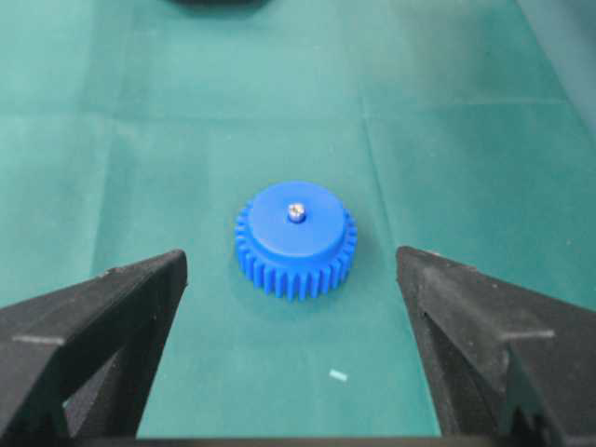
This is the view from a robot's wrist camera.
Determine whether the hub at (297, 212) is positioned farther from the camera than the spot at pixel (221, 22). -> No
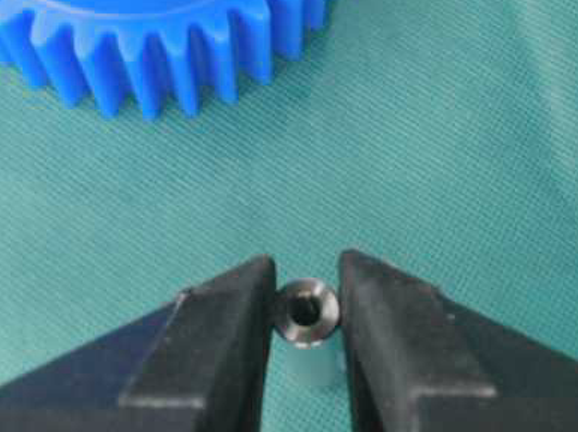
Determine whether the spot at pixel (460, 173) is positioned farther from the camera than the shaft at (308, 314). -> Yes
